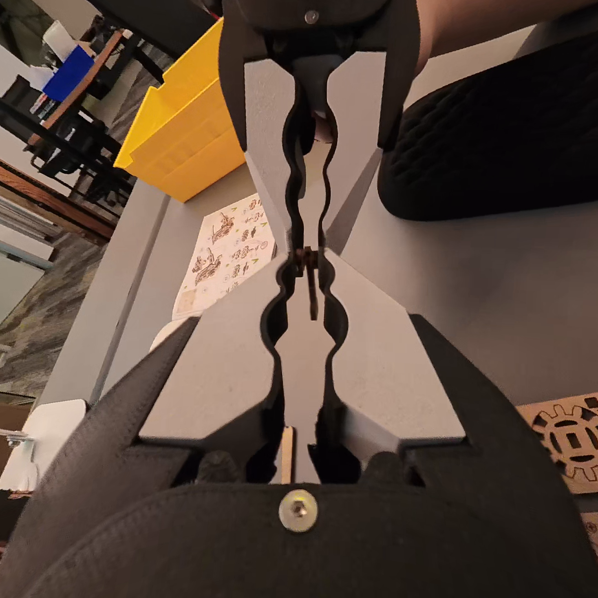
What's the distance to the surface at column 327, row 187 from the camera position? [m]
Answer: 0.151 m.
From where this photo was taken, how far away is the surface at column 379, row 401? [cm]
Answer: 7.2 cm.
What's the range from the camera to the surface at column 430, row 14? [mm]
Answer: 197 mm.
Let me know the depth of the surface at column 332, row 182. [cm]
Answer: 14.5 cm.
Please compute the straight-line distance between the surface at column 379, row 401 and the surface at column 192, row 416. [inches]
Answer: 1.6 in.
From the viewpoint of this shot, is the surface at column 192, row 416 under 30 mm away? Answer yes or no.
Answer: No.
